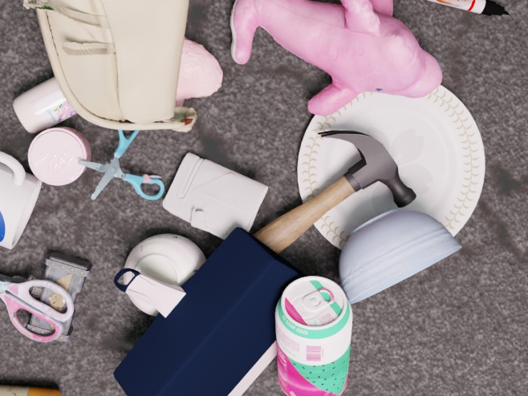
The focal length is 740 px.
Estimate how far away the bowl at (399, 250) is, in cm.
87.8
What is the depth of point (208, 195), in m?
0.883
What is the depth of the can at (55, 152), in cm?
87.7
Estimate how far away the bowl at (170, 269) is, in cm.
90.0
